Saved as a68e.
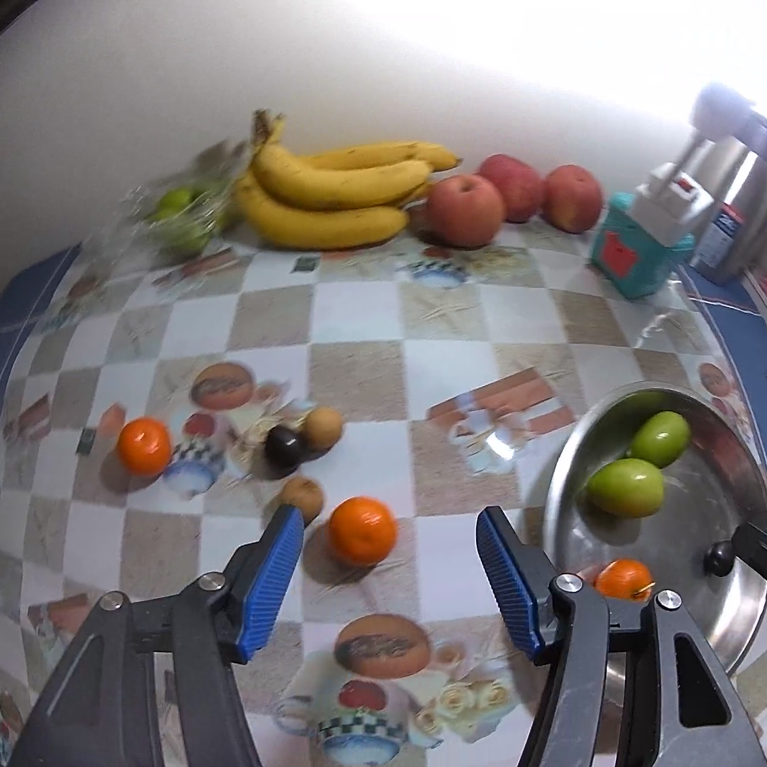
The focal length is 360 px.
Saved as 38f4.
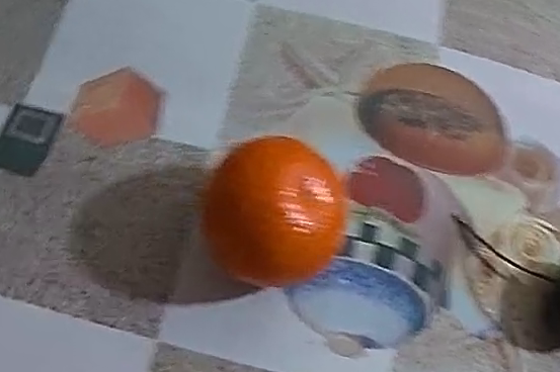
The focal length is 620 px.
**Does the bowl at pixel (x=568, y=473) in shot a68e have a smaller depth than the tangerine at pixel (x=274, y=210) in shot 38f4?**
No

